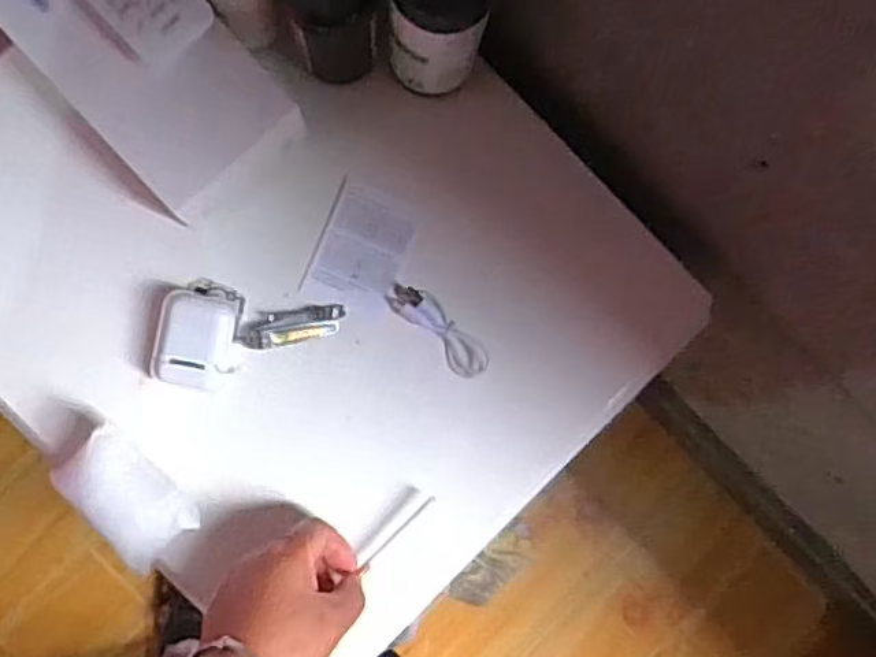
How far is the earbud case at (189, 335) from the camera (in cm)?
50.1
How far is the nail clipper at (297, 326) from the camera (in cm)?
51.1
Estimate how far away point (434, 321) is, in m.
0.511
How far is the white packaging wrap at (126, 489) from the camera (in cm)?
48.2
